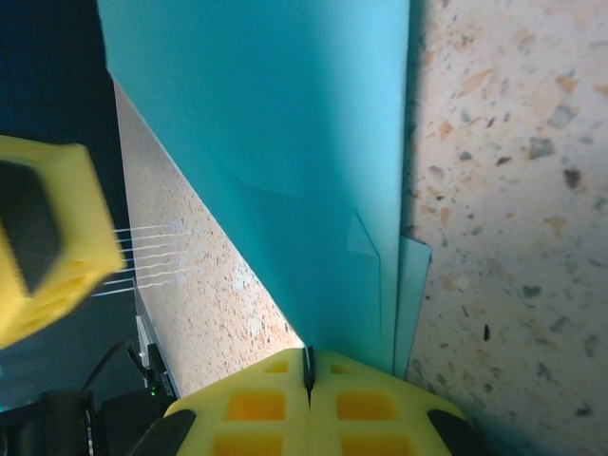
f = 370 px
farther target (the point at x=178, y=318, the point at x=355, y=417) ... The point at x=178, y=318
